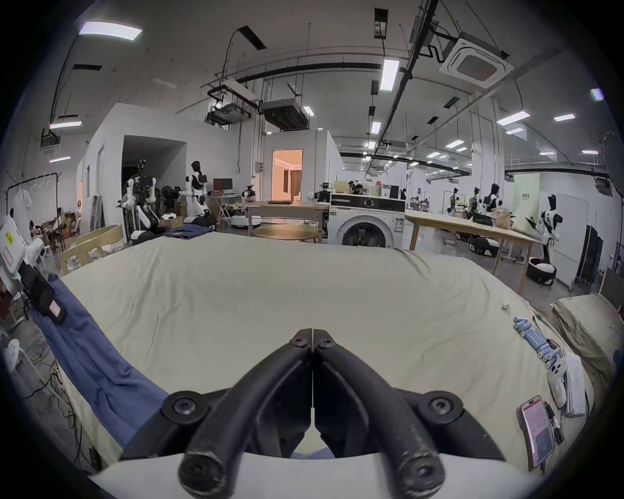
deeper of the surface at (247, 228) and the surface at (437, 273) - the surface at (247, 228)
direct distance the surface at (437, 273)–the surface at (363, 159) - 7.97 metres
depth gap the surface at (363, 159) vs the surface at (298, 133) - 1.63 metres
